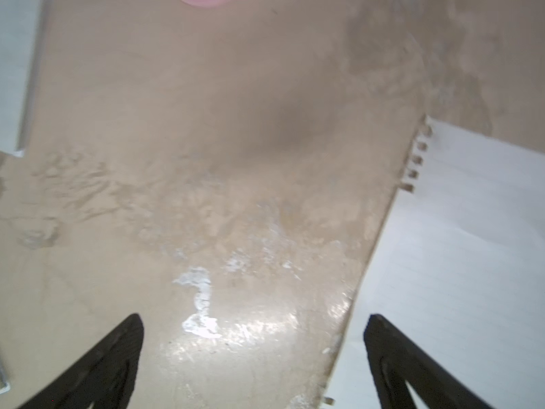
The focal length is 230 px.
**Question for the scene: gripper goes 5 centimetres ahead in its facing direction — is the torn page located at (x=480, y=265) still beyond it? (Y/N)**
Y

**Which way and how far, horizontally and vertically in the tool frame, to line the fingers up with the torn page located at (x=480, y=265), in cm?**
Right 16.2 centimetres and down 2.3 centimetres

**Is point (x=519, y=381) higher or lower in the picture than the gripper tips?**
Lower

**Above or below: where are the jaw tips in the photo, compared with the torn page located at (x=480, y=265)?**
Below

